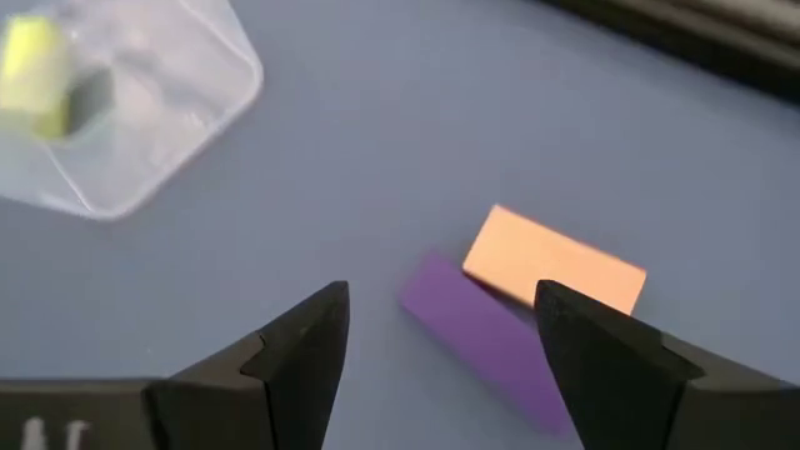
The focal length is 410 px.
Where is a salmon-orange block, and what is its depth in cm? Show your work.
Position in the image: (523, 254)
Endpoints: (477, 239), (632, 307)
Size in pixels = √((632 − 477)² + (307 − 239)²) = 169 px
Actual size ≈ 6.1 cm
Depth = focal length × actual size ÷ size in pixels = 410 × 6.1 ÷ 169 = 14.8 cm
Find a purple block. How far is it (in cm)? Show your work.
Position in the image: (490, 338)
Endpoints: (475, 370), (519, 319)
Size in pixels = √((519 − 475)² + (370 − 319)²) = 67 px
Actual size ≈ 2.6 cm
Depth = focal length × actual size ÷ size in pixels = 410 × 2.6 ÷ 67 = 15.9 cm
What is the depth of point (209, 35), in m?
0.237
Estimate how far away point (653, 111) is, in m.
0.179
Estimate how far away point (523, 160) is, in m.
0.182
